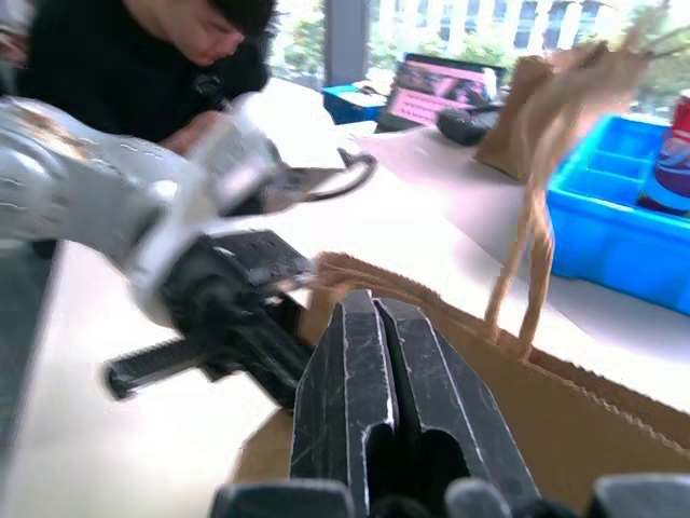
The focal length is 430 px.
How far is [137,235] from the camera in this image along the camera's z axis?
0.680 ft

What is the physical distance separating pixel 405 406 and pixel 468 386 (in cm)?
1.2

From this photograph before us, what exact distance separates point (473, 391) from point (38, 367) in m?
0.336

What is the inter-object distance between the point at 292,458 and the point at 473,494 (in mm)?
25

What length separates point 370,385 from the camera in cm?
6.2

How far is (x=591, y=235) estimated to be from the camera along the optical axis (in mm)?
370

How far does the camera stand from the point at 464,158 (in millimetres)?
669

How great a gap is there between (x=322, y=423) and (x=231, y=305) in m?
0.126

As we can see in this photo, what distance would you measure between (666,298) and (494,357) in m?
0.326

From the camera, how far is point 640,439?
114mm

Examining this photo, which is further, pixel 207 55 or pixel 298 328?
pixel 207 55

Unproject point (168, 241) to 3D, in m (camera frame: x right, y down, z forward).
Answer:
(-0.075, -0.008, 0.186)

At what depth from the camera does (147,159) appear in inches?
8.47

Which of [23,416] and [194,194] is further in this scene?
[23,416]

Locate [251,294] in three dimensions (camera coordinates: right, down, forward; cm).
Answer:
(-3.7, 1.5, 18.0)

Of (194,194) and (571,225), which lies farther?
(571,225)

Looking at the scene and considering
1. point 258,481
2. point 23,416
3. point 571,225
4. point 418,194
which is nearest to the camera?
point 258,481

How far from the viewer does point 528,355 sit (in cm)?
13.3

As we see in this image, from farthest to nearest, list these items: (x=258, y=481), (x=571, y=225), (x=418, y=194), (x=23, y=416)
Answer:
(x=418, y=194), (x=571, y=225), (x=23, y=416), (x=258, y=481)

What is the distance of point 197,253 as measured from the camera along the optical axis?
0.612 ft

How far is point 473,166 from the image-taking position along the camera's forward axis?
640 mm

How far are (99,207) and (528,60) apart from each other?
0.571 m

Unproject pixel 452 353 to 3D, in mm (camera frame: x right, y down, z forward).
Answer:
(19, 16, 73)
